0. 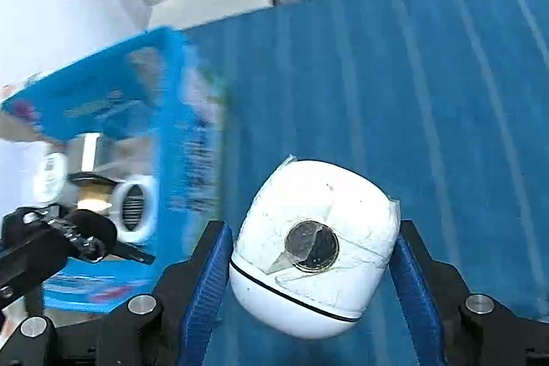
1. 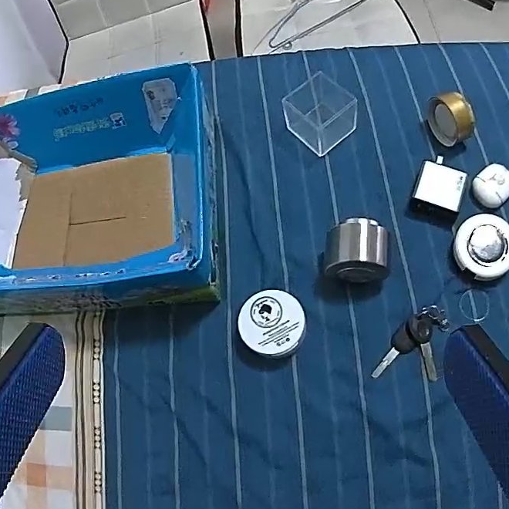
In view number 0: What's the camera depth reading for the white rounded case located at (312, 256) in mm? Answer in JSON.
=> {"result_mm": 104}
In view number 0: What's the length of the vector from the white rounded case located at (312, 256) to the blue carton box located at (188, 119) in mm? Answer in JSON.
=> {"result_mm": 236}
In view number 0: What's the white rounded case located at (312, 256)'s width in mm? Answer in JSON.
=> {"result_mm": 44}
